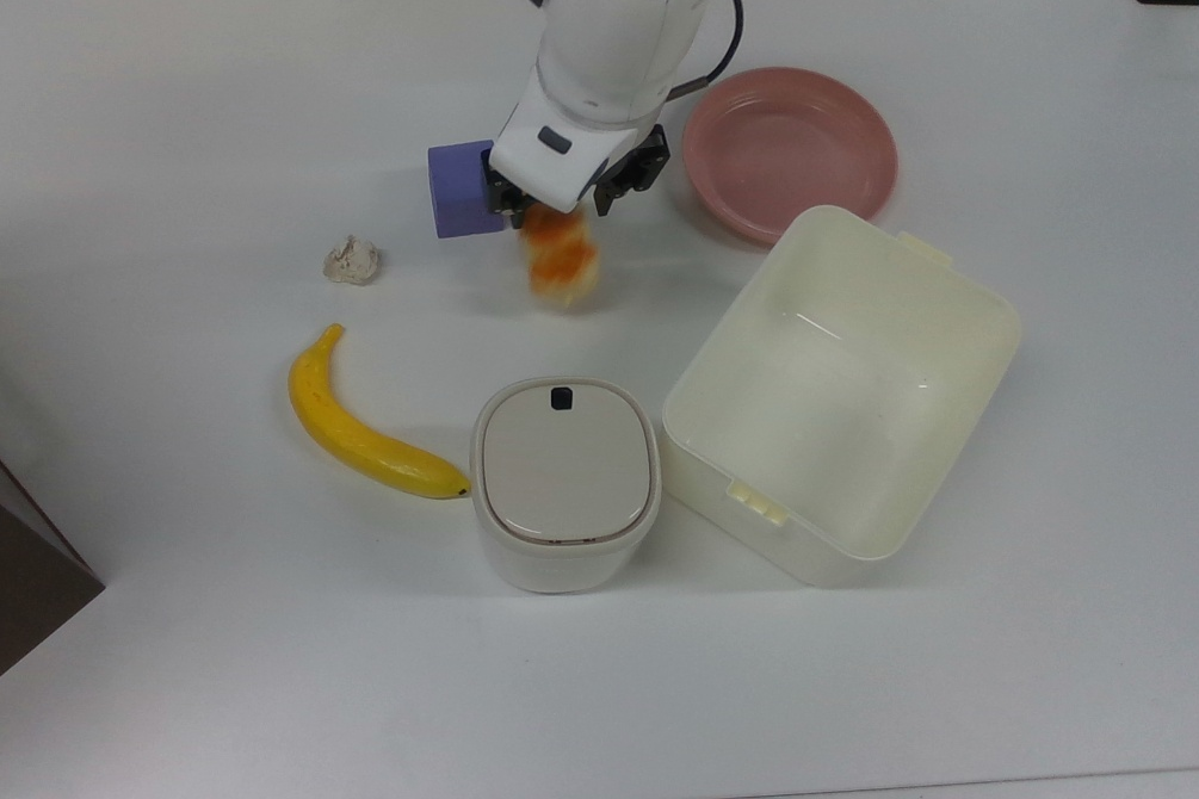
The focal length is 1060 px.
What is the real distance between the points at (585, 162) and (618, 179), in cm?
18.1
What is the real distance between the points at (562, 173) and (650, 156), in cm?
15.5
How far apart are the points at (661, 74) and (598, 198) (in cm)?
26.4
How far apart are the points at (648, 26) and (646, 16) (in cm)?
0.8
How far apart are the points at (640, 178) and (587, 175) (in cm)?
17.0
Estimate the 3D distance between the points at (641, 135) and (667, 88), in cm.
4.4
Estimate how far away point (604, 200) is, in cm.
86.3
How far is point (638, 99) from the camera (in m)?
0.643
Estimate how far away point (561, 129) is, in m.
0.682
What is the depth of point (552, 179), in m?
0.666
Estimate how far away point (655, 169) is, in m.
0.815
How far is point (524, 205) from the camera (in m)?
0.828
